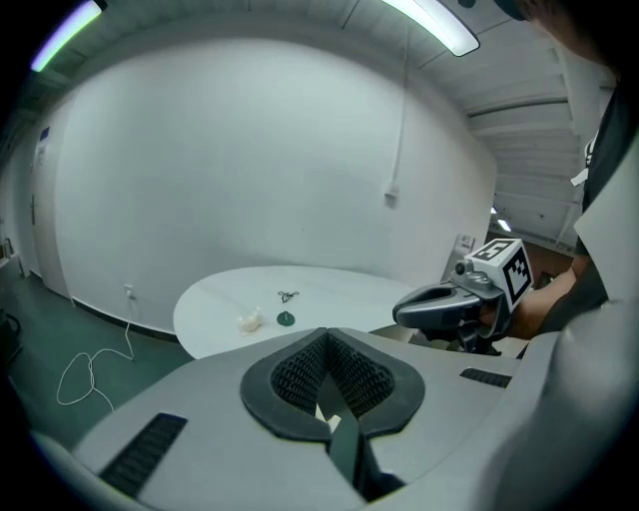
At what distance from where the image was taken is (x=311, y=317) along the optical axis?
1.578 feet

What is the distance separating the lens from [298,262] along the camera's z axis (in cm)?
91.0

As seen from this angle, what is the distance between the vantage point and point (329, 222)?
88.8 cm

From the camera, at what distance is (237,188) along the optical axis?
701 millimetres

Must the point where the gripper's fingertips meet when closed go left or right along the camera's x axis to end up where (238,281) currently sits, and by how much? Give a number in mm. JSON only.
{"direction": "left", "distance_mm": 365}

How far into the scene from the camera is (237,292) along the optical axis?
20.19 inches

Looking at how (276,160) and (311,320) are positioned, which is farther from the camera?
(276,160)

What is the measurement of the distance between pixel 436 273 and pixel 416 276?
319 mm

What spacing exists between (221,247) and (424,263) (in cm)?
157.8

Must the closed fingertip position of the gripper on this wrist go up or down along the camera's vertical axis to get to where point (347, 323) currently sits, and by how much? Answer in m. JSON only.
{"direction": "down", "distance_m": 0.182}

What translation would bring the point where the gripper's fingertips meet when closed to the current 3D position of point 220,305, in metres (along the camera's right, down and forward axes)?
(-0.342, 0.113, 0.312)

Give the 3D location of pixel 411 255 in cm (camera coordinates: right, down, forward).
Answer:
(73.3, 0.9, 114.1)

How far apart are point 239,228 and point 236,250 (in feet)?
0.420

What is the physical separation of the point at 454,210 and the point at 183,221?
2131 mm

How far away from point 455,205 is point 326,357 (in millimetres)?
1741

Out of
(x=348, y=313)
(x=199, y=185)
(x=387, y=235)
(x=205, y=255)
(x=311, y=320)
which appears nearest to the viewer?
(x=311, y=320)

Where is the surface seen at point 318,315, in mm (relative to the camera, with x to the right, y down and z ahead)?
(-17, 212, 500)

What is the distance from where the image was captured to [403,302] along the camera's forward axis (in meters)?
0.179

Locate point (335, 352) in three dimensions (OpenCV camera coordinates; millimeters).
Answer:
(9, 66, 91)

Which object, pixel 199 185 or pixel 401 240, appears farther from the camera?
pixel 401 240

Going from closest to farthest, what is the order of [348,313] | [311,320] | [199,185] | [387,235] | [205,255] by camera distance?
[311,320] < [348,313] < [199,185] < [205,255] < [387,235]

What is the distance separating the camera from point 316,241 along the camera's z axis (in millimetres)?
901

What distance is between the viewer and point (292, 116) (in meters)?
0.647

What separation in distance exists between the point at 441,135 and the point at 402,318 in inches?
63.72

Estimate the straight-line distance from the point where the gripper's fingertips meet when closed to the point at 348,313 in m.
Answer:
0.474

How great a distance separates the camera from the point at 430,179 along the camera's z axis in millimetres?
983

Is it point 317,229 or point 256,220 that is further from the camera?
point 317,229
